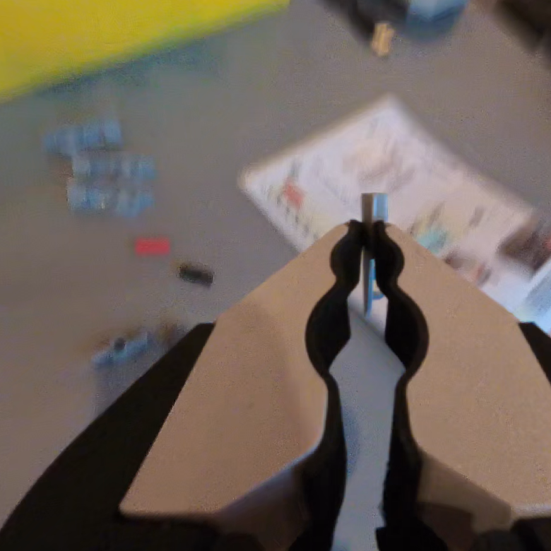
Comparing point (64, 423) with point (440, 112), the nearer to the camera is point (64, 423).
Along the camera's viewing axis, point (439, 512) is 6.9 centimetres out.
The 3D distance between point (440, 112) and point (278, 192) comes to 14.2 centimetres.
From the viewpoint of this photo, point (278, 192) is 29.8 centimetres away.
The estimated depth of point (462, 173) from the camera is 31.3 centimetres.
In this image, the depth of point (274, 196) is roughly 29.6 centimetres.
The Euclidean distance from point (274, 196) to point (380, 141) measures 8.4 centimetres.
